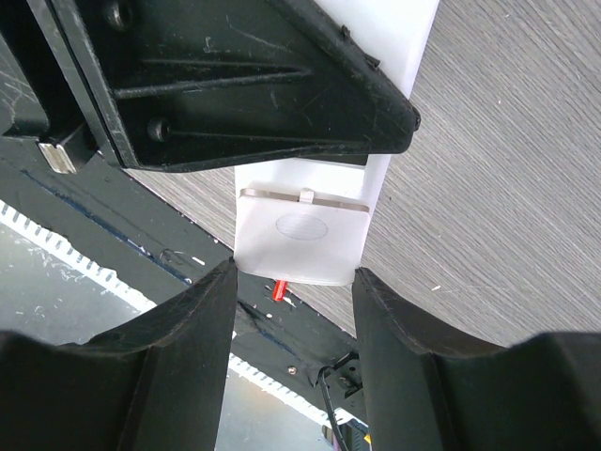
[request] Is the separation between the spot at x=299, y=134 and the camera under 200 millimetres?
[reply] yes
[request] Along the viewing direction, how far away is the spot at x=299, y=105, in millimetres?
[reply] 98 millimetres
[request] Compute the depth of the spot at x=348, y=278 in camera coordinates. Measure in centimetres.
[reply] 14.8 centimetres
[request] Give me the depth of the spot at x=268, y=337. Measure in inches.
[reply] 15.0 inches
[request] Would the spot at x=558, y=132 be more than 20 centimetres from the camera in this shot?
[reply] yes
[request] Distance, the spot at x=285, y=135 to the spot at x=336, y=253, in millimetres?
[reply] 58 millimetres
